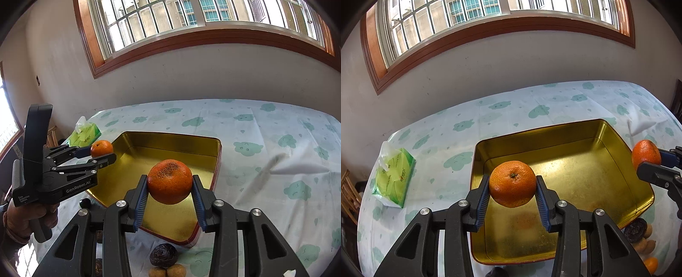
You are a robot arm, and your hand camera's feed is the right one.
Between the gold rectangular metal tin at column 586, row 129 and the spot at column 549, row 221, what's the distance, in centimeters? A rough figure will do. Best guess: 20 cm.
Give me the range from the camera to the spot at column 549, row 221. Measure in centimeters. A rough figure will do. The spot at column 549, row 221 sits about 7 cm away.
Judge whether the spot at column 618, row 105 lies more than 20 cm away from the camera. yes
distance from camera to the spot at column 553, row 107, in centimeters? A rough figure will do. 33 cm or so.
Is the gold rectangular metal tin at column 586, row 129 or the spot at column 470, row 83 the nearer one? I'd say the gold rectangular metal tin at column 586, row 129.
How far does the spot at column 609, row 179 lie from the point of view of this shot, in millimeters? I'd say 167 mm.
